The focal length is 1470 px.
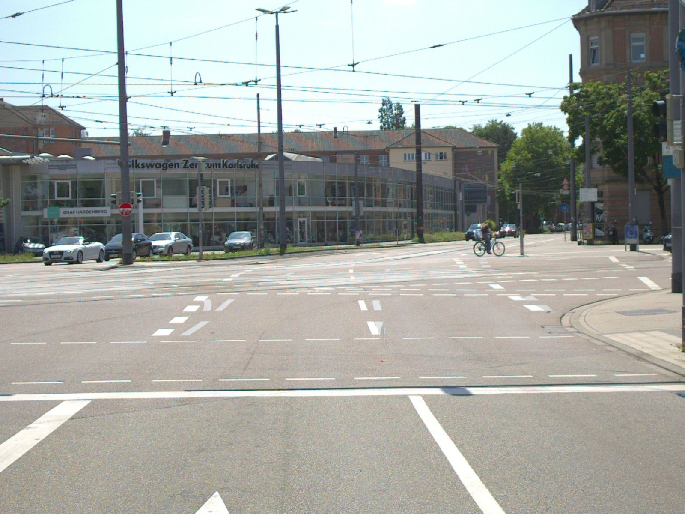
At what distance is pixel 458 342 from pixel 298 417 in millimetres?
8587

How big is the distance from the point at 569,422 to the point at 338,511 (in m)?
4.31

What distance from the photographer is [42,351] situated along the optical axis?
63.3 feet

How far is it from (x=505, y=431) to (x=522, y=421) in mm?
703

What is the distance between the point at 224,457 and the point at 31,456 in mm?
1334

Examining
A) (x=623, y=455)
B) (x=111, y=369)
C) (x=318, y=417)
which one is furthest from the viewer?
(x=111, y=369)

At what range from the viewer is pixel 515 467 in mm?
9660

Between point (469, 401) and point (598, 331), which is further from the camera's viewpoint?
point (598, 331)

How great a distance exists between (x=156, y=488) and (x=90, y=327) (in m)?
15.7

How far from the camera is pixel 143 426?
11.7 metres

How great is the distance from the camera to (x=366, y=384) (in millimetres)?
15050

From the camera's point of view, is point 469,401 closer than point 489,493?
No

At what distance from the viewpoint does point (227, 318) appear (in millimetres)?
26214

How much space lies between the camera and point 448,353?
19037mm

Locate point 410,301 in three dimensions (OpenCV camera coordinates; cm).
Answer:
(142, 92, 3069)

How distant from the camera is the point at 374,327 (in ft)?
77.8

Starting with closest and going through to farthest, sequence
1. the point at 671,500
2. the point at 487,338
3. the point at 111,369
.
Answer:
the point at 671,500 < the point at 111,369 < the point at 487,338

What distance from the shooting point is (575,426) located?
11769 mm

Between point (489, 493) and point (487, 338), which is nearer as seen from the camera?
point (489, 493)

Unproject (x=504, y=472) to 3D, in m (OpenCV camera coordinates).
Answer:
(1.06, 1.39, 9.55)

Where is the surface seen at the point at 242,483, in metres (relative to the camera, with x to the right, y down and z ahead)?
(-0.62, 1.40, 9.10)

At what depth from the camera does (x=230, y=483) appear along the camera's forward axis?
904 centimetres

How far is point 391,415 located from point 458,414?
0.57 m
